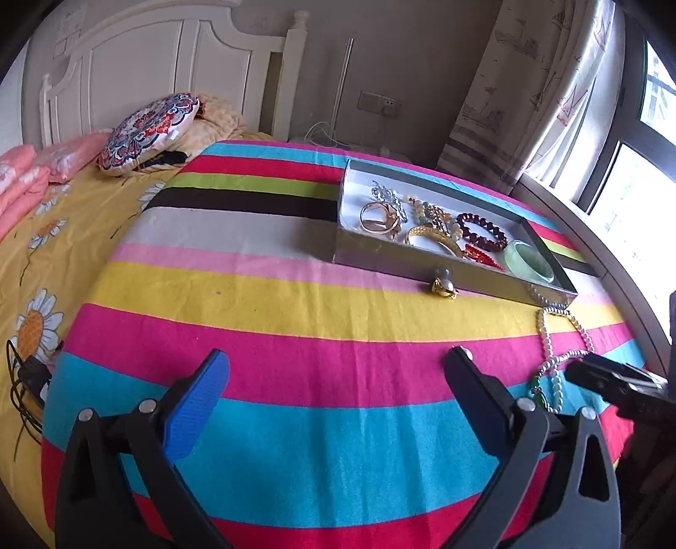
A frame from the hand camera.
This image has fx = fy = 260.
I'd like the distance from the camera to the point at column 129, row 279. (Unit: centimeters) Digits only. 15.1
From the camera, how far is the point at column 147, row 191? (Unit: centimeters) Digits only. 52.7
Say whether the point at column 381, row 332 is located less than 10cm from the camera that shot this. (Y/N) N.
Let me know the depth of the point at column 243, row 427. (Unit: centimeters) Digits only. 10.8
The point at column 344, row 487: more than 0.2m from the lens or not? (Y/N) N.
